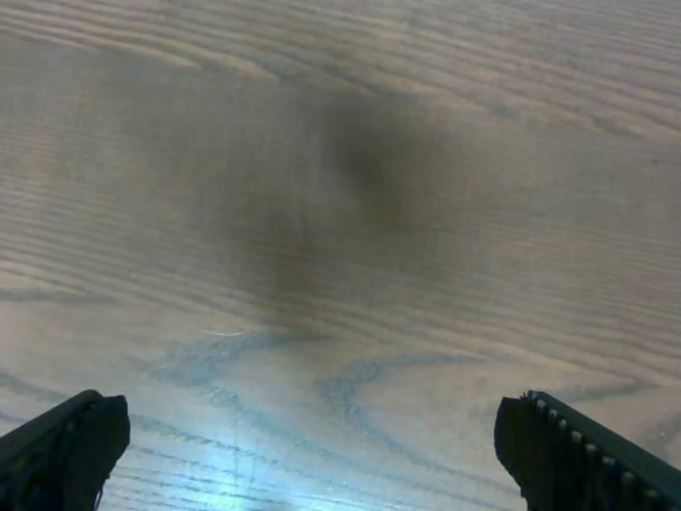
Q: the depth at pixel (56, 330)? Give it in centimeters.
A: 28.8 centimeters
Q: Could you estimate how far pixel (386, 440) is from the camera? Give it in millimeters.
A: 293 millimeters
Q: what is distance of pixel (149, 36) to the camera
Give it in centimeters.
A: 34.3 centimeters
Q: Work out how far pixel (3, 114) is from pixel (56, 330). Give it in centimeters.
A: 16.5 centimeters
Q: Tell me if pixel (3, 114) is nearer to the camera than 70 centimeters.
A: Yes
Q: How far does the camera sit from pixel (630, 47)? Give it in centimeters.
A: 37.8 centimeters
